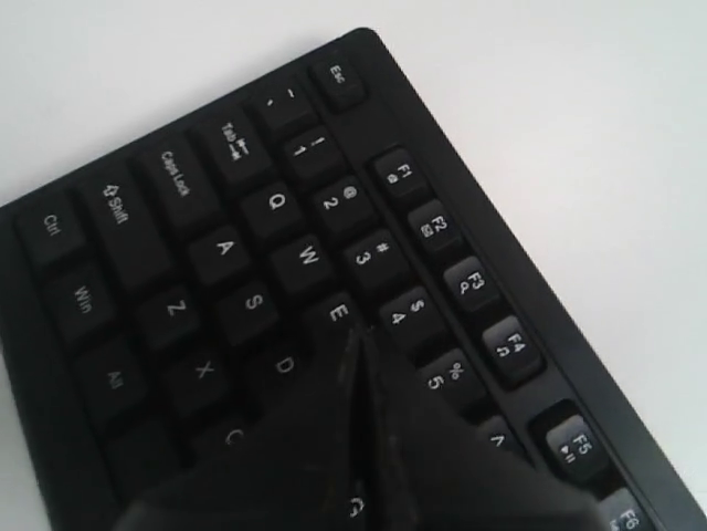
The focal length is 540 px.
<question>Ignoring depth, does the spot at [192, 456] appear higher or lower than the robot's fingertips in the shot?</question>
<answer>lower</answer>
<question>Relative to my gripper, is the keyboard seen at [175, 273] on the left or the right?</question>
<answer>left</answer>
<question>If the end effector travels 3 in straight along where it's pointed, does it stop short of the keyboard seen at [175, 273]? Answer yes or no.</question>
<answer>no</answer>
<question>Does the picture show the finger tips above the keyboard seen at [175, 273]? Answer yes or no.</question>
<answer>no</answer>
